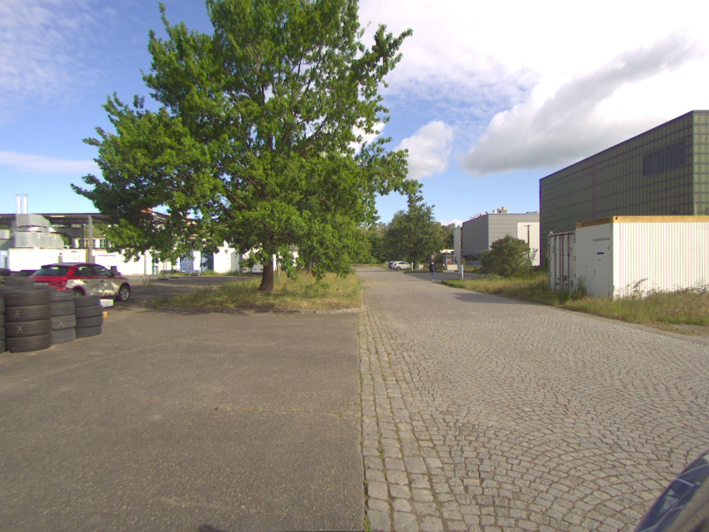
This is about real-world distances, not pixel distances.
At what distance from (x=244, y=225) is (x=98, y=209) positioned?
4468mm

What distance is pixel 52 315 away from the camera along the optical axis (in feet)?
26.1

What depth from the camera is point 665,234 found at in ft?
46.5

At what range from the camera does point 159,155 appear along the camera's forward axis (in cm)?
1142

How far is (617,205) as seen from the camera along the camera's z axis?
3638 centimetres

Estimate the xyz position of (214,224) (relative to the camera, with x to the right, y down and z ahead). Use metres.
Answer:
(-4.87, -1.40, 15.10)

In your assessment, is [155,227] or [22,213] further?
[22,213]

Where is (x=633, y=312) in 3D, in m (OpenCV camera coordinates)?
(7.12, 1.15, 11.61)

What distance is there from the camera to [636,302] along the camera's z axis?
496 inches

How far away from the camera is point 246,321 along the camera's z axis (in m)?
11.0

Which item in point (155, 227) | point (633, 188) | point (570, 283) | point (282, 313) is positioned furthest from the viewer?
point (633, 188)

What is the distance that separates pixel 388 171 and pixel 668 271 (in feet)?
30.4

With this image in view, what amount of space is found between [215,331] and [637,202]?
115 ft

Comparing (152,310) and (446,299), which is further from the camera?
(446,299)

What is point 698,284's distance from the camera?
14159 mm

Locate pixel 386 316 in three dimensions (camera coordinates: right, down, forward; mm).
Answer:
(889, 1388, 12621)

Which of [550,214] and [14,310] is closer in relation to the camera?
[14,310]

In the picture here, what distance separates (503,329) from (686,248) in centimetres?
841

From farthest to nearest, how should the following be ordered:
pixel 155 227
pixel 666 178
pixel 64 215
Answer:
pixel 64 215
pixel 666 178
pixel 155 227

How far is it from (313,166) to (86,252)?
4792 cm

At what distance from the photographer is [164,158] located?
428 inches

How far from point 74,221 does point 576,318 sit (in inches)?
2505

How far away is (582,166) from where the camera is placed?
42.0 metres
